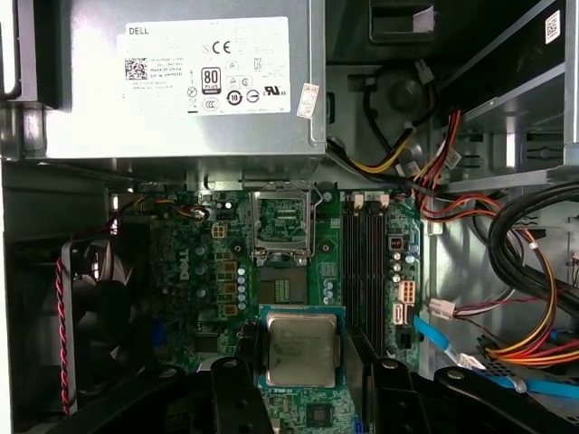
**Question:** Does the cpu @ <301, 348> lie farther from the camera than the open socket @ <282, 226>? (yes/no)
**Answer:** no

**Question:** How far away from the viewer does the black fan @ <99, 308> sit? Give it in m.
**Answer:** 0.197 metres

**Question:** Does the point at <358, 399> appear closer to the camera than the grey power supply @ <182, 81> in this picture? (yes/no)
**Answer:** yes

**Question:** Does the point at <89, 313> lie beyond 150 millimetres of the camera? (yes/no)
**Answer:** yes

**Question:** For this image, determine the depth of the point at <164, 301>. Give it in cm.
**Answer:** 30.9 centimetres

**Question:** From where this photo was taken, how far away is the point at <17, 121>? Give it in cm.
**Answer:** 15.7 centimetres

